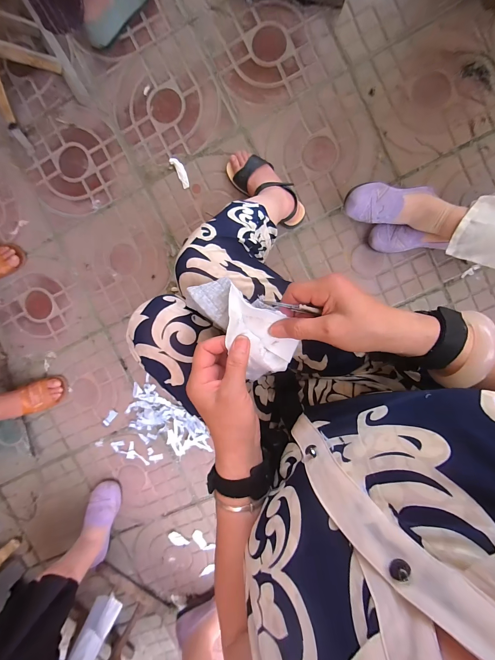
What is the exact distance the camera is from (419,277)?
69.0cm

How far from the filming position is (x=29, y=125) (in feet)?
2.410

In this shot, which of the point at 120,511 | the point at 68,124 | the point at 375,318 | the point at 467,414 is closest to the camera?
the point at 467,414

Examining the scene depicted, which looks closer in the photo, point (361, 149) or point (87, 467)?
point (361, 149)

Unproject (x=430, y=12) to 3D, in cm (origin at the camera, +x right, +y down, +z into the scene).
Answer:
(41.9, -72.5, 59.8)

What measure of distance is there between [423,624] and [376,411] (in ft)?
0.439

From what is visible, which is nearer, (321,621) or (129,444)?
(321,621)

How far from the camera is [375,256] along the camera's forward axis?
694 millimetres

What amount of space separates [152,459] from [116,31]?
116.7cm

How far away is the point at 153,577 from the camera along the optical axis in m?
0.888

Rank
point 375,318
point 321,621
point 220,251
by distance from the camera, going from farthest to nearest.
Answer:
point 220,251, point 375,318, point 321,621

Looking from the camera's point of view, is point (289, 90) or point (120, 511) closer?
point (289, 90)

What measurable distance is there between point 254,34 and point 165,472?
1232mm

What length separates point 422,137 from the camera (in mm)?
642

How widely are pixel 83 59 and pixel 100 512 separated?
127.4 centimetres

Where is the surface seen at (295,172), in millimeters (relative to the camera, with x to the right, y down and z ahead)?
(125, -410, 688)

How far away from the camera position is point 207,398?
266 millimetres

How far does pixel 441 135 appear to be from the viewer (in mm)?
634

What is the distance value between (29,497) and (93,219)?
0.940m

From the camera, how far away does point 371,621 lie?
15.2 cm

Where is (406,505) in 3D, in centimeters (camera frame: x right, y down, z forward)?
(10.3, 11.3, 17.2)

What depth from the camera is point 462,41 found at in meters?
0.605

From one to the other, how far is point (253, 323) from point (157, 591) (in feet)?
3.601
